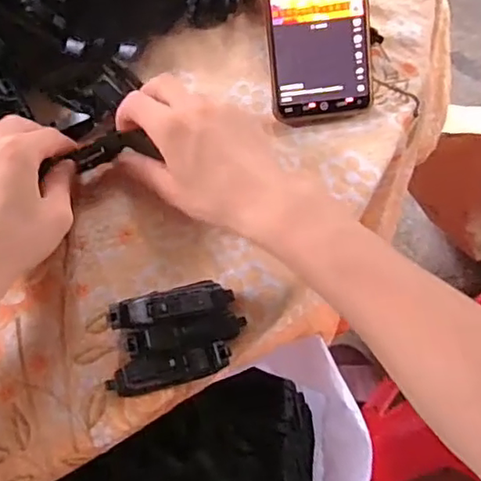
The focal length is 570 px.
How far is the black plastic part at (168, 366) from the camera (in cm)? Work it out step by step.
Opposite edges: (105, 384), (230, 351)
Physical size ≈ 7.8 cm
Size in the image = √((230 - 105)² + (384 - 351)²) = 129 px
Distance = focal length × physical size / size in the image = 570 × 7.8 / 129 = 34.5 cm
